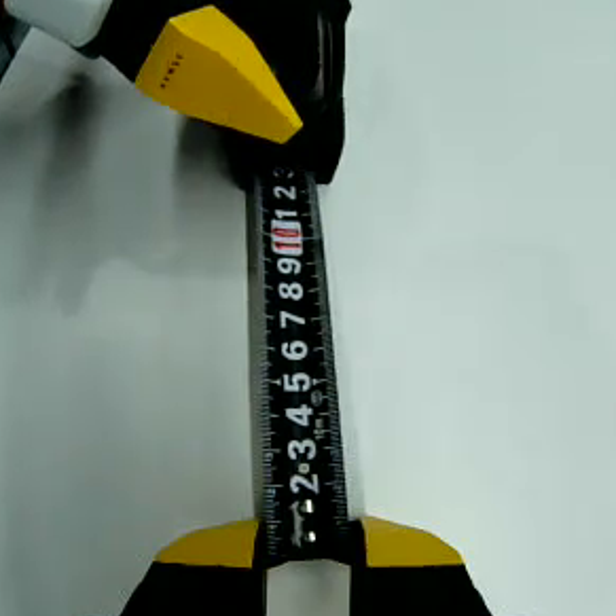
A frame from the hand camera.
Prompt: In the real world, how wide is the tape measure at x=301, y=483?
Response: approx. 22mm

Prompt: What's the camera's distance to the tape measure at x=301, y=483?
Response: approx. 110mm

